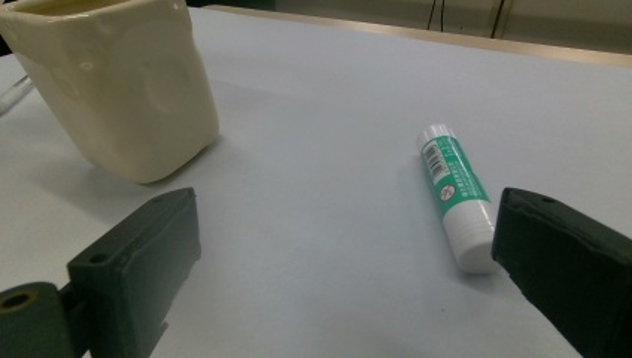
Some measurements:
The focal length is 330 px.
Q1. how wide would u say the glue stick seen at [468, 214] is
Report lengths in cm. Answer in JSON.
A1. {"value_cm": 2.4}

Q2. How much distance separates the camera from the glue stick seen at [468, 214] in cm? Answer in JSON.
A2. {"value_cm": 15.2}

